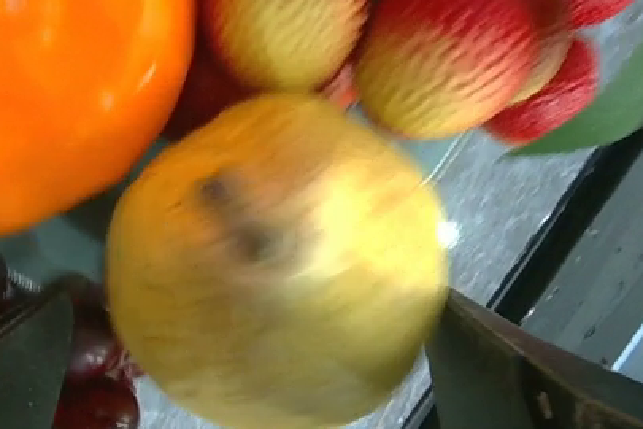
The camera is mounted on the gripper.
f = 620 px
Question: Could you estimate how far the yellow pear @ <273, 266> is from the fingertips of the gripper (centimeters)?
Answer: Right now, the yellow pear @ <273, 266> is 4.2 centimeters from the gripper tips.

